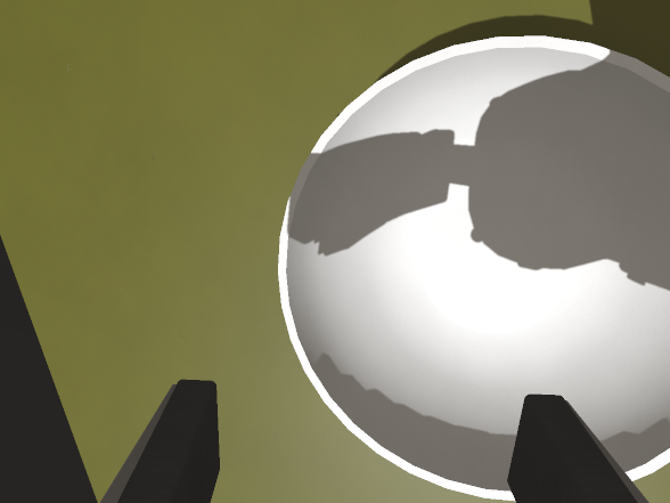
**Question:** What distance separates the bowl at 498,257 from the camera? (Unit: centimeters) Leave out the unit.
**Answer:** 18.4

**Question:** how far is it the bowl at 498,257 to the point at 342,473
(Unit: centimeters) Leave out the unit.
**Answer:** 11.6

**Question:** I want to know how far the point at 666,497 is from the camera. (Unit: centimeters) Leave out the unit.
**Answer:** 17.9

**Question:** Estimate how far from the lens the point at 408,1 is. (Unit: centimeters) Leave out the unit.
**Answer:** 18.9

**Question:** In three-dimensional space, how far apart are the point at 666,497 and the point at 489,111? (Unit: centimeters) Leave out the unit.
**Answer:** 15.1

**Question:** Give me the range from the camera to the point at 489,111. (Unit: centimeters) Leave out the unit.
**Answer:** 16.8

